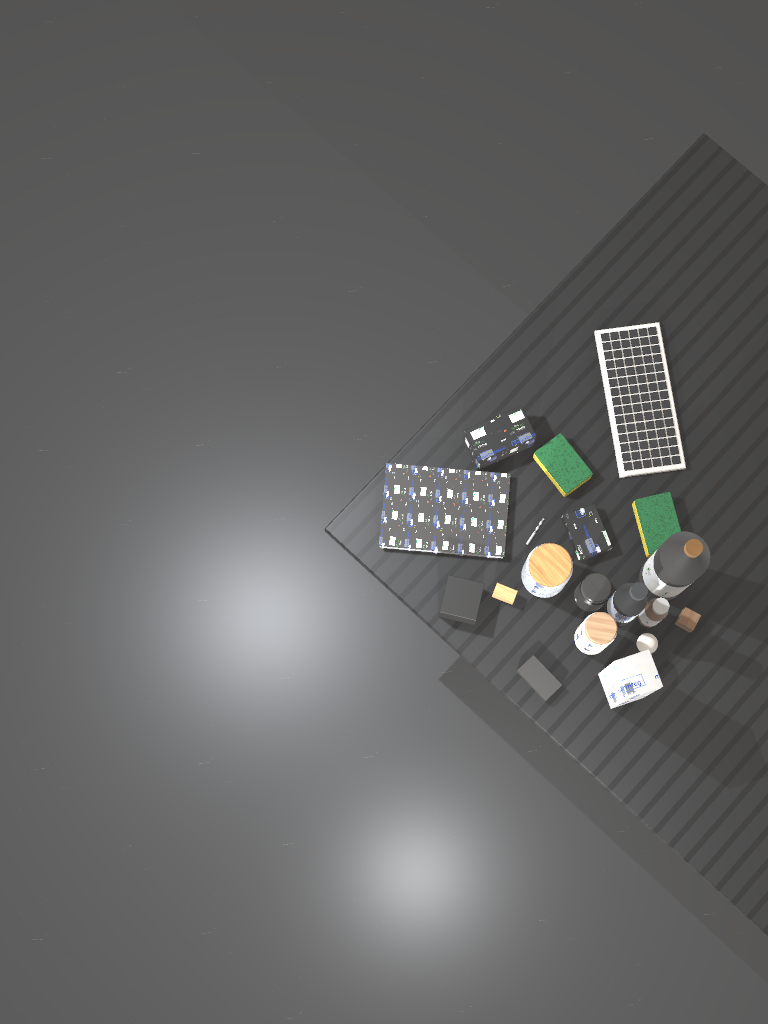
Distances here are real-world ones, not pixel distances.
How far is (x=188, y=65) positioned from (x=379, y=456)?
120.9cm

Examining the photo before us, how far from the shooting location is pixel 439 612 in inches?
113.91

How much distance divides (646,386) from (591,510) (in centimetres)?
27.9

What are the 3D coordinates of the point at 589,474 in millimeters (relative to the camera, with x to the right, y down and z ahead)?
(396, -72, 2970)

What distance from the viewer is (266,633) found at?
3.843 m

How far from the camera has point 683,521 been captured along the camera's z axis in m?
2.986

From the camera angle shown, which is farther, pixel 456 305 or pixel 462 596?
pixel 456 305

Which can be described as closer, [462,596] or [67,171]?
[462,596]

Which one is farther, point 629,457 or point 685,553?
point 629,457

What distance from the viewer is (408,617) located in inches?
151.67

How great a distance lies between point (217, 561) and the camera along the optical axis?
3881 millimetres

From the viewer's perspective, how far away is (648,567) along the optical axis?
2.860 metres

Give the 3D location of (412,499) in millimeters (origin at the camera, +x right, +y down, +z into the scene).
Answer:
(55, -24, 2969)

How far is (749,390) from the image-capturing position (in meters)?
3.043

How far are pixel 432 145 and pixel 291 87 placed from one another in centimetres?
41.5

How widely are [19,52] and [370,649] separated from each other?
1886mm

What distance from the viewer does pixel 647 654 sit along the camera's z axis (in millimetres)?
2718
